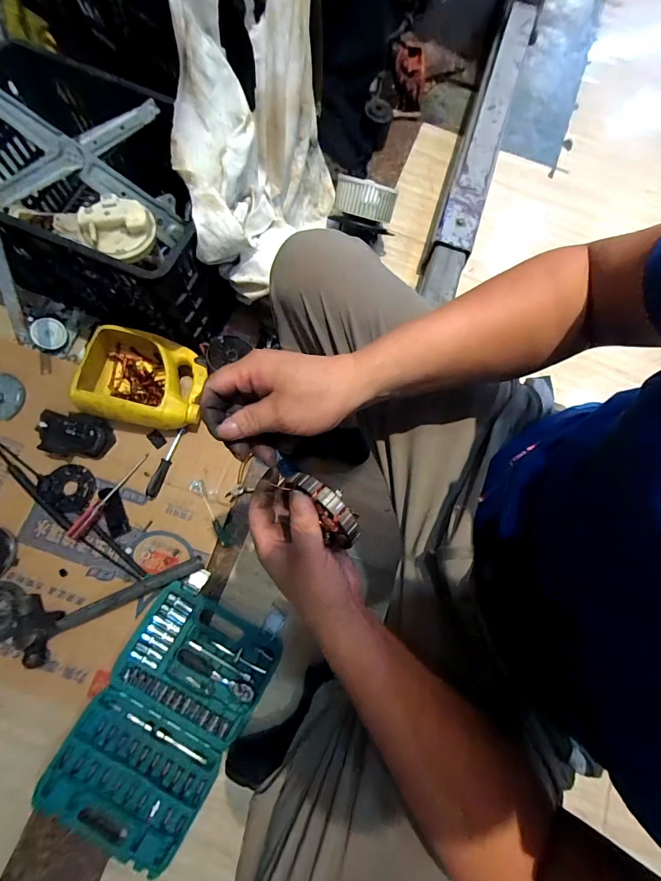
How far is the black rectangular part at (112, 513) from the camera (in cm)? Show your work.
Edge pixels: (106, 487), (122, 536)
Actual size across the view ≈ 10.2 cm
Size in the image = sqrt((122 - 106)^2 + (536 - 487)^2) = 52 px
Focal length ≈ 370 px
Depth = focal length * actual size / size in the image = 370 * 10.2 / 52 = 72.6 cm
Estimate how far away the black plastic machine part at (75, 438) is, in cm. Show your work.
Edge pixels: (35, 428), (116, 437)
Actual size across the view ≈ 16.1 cm
Size in the image = sqrt((116 - 35)^2 + (437 - 428)^2) = 81 px
Depth = focal length * actual size / size in the image = 370 * 16.1 / 81 = 73.5 cm
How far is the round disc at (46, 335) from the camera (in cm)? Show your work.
Edge pixels: (29, 335), (69, 335)
Actual size across the view ≈ 8.6 cm
Size in the image = 69 - 29 = 40 px
Depth = focal length * actual size / size in the image = 370 * 8.6 / 40 = 79.5 cm
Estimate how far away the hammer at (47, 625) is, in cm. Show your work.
Edge pixels: (0, 592), (204, 566)
Actual size across the view ≈ 38.0 cm
Size in the image = sqrt((204 - 0)^2 + (592 - 566)^2) = 206 px
Depth = focal length * actual size / size in the image = 370 * 38.0 / 206 = 68.3 cm
